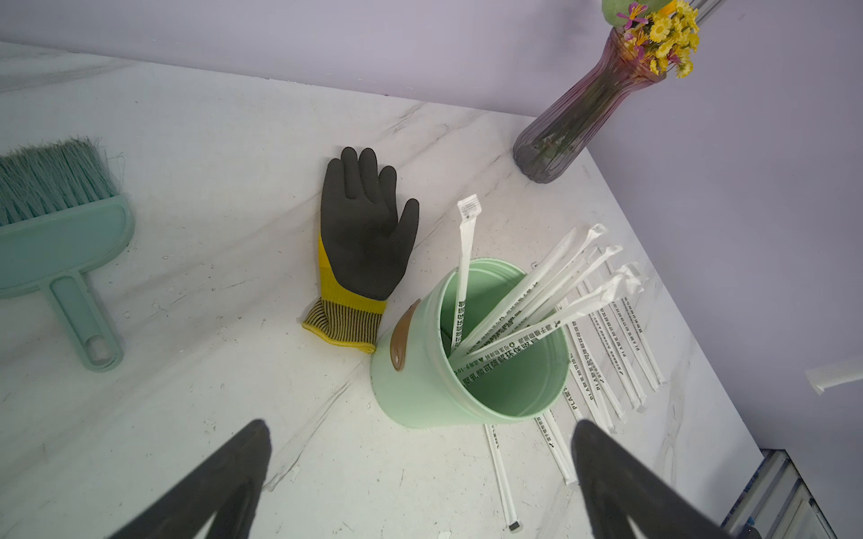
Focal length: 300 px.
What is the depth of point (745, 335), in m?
0.562
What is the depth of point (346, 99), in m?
0.447
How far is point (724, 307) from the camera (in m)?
0.582
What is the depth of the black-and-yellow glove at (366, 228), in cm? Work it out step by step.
Physical span ≈ 22.1 cm
Edge pixels: (349, 346), (376, 161)
Span in pixels = √((376 - 349)² + (346 - 161)²) = 187 px
Distance from the camera = focal length × physical span / span in pixels = 300 × 22.1 / 187 = 35.5 cm
